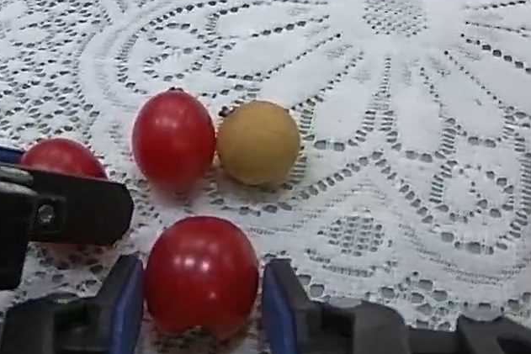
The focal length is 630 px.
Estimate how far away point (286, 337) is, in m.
0.104
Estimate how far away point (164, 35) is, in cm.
26.3
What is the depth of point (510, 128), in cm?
20.5
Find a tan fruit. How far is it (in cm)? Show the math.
Position in the image: (260, 136)
Opposite edges: (259, 101), (259, 186)
Span in pixels = 186 - 101 = 85 px
Physical span ≈ 2.6 cm
Distance = focal length * physical span / span in pixels = 630 * 2.6 / 85 = 19.3 cm
